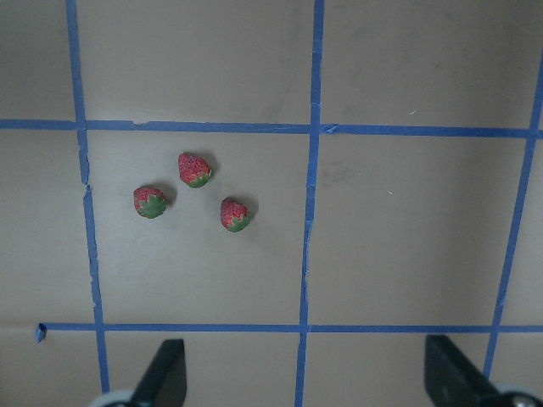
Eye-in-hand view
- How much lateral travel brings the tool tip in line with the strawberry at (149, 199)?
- left by 14.0 centimetres
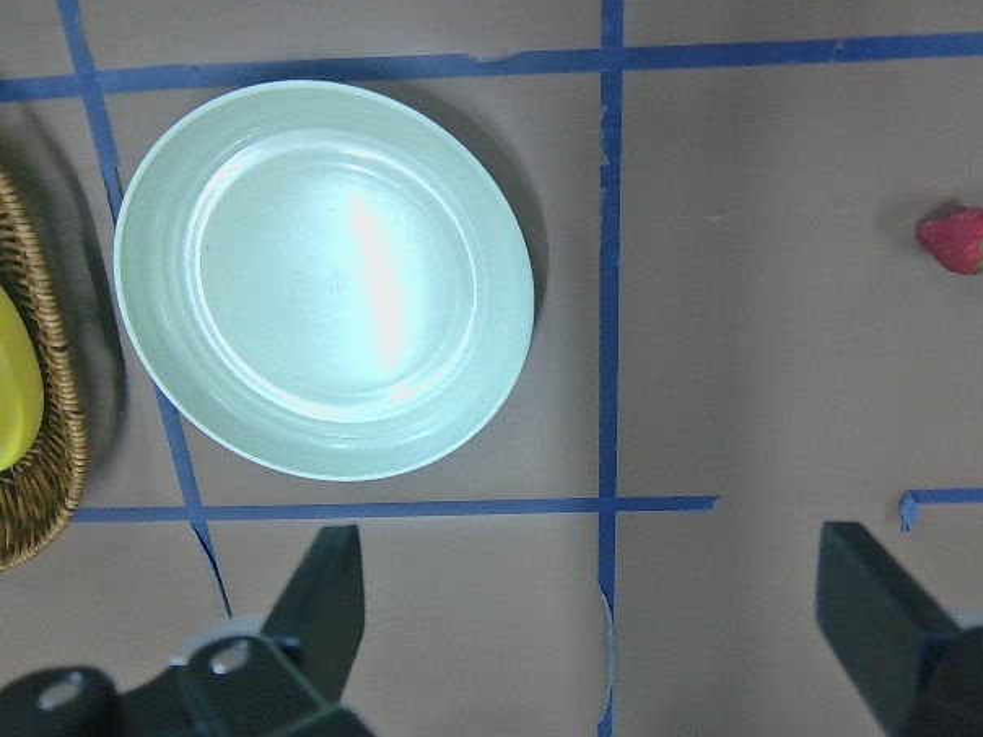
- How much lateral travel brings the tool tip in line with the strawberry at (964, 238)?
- right by 17.7 centimetres
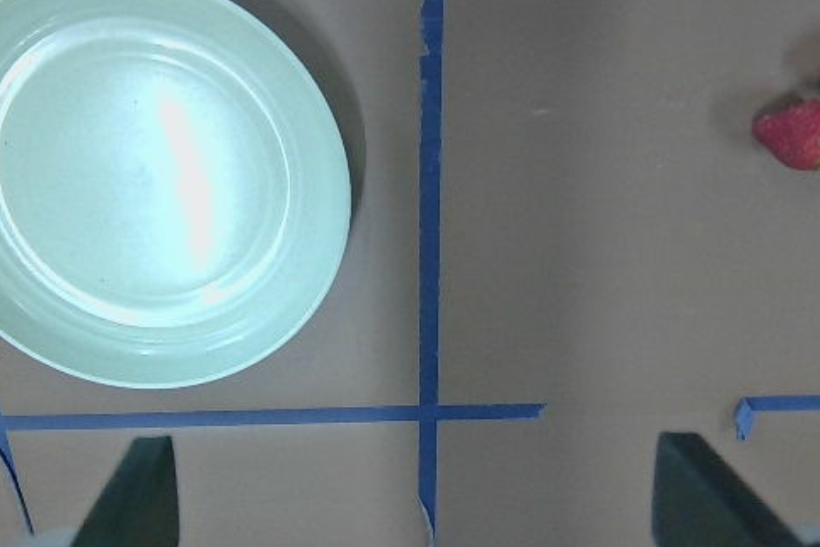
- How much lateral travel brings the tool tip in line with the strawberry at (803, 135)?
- right by 17.5 centimetres
